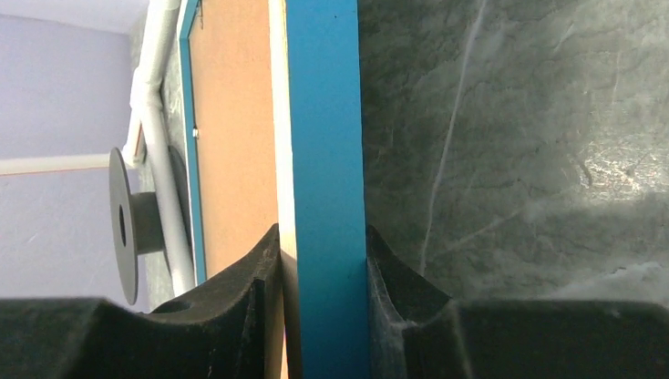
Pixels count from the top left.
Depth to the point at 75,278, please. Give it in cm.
74.2
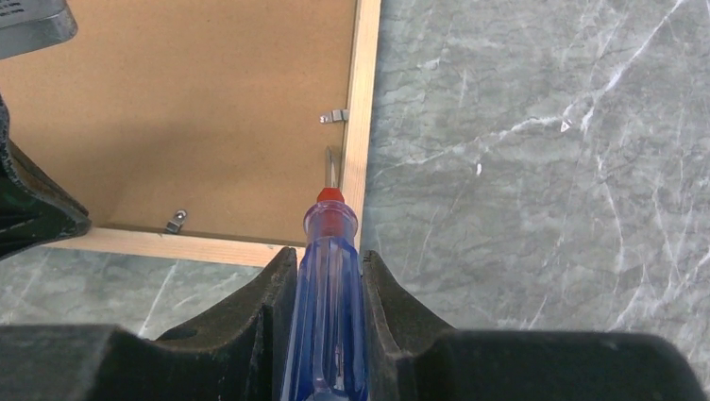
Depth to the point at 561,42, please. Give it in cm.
31.2
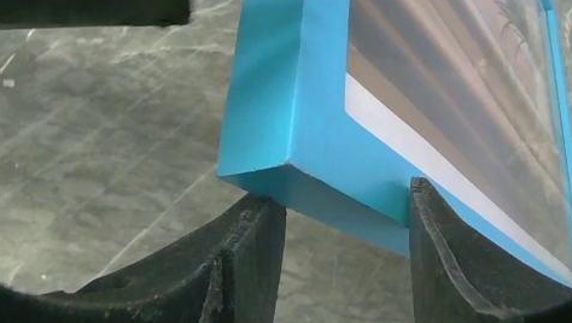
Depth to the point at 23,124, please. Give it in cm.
38.2
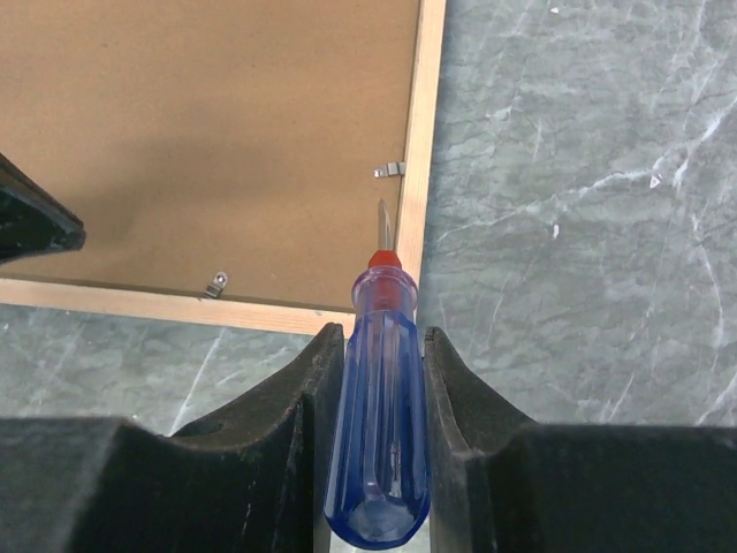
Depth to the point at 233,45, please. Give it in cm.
32.4
